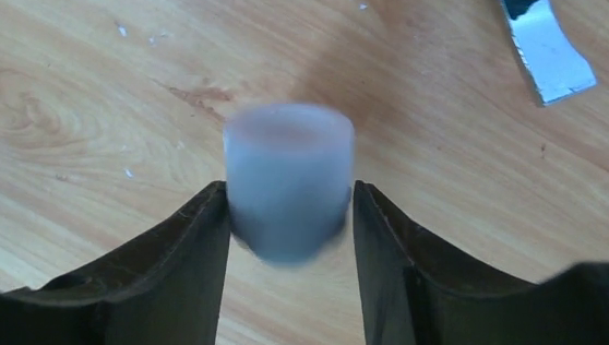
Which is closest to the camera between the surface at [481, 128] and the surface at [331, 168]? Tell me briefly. The surface at [331, 168].
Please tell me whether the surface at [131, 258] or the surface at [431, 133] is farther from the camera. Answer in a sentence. The surface at [431, 133] is the more distant one.
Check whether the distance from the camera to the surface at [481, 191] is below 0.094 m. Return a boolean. False
